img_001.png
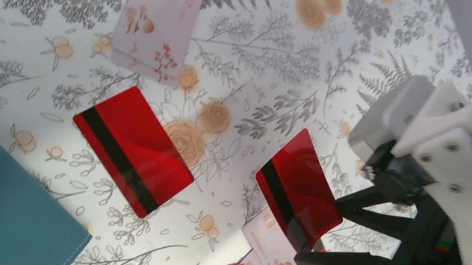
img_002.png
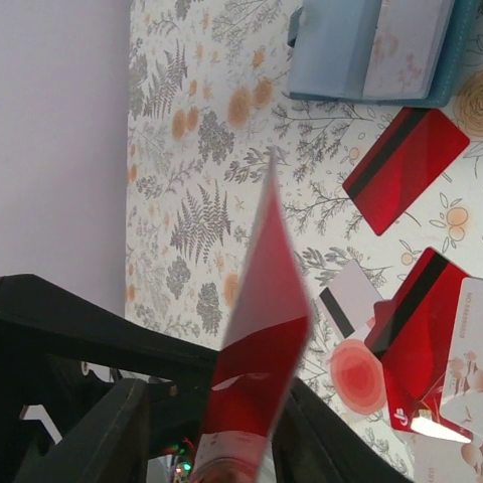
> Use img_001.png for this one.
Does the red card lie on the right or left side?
left
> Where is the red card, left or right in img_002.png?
right
